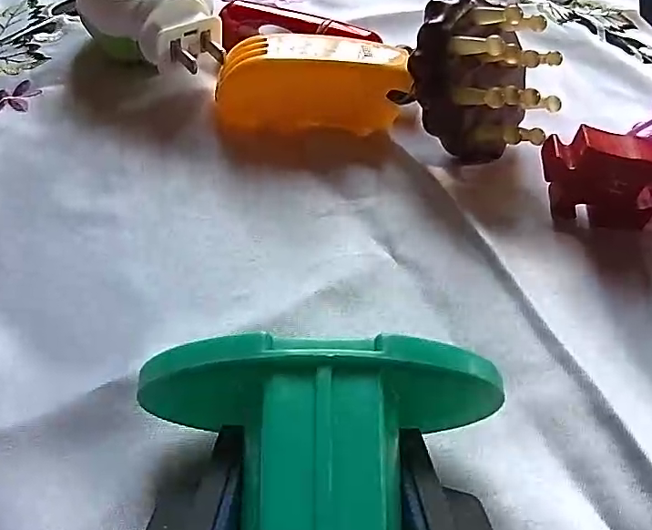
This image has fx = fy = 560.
**Need the closer of the spot at pixel (396, 504) and the spot at pixel (284, 172) to the camera.
(A) the spot at pixel (284, 172)
(B) the spot at pixel (396, 504)**
B

**The spot at pixel (501, 443) vs the spot at pixel (441, 512): is the first one farther from the camera?
(A) Yes
(B) No**
A

**The spot at pixel (219, 360): more than 52 millimetres from the lens or not?
(A) No
(B) Yes**
B

**How far from the camera would you say the spot at pixel (54, 205) is?
(A) 164 millimetres
(B) 259 millimetres**
A

**Find the distance between the spot at pixel (44, 389) and the camera.
(A) 205 millimetres
(B) 123 millimetres
(C) 74 millimetres**
B

**Q: distance between the spot at pixel (501, 443) and the spot at pixel (219, 360)?
(A) 74 millimetres
(B) 52 millimetres**
A

